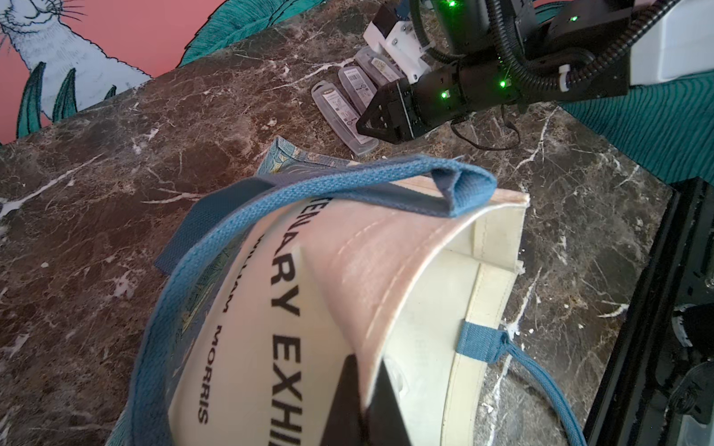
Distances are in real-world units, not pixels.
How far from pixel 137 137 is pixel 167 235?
15.0 centimetres

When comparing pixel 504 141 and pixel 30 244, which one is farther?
pixel 504 141

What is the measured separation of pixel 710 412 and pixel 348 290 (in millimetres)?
551

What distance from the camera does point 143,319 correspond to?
0.33 metres

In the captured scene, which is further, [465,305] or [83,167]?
[83,167]

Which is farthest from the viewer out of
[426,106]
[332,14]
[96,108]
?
[332,14]

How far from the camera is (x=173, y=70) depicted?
1.521 ft

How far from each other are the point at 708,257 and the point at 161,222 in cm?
77.4

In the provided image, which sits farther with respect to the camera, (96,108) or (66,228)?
(96,108)

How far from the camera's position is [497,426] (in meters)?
0.34

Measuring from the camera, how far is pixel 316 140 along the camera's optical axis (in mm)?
452

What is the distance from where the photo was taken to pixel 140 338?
325 mm

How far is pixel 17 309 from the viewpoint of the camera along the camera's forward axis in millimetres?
318

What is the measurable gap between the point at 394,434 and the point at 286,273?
0.195ft

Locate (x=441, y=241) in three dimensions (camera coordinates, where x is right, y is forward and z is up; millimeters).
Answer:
(26, 93, -5)

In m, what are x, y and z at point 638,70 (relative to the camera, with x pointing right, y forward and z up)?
(0.190, 0.191, 0.097)

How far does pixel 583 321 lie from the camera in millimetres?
404

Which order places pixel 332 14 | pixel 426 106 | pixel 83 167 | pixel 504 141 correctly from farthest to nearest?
pixel 332 14 > pixel 504 141 > pixel 83 167 > pixel 426 106

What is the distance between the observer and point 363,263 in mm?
96

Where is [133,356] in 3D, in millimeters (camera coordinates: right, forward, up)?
(-224, 319, -124)

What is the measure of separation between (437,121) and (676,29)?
18.2cm

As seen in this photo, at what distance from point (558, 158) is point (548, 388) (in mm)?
351

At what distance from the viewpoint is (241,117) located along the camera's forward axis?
448 mm
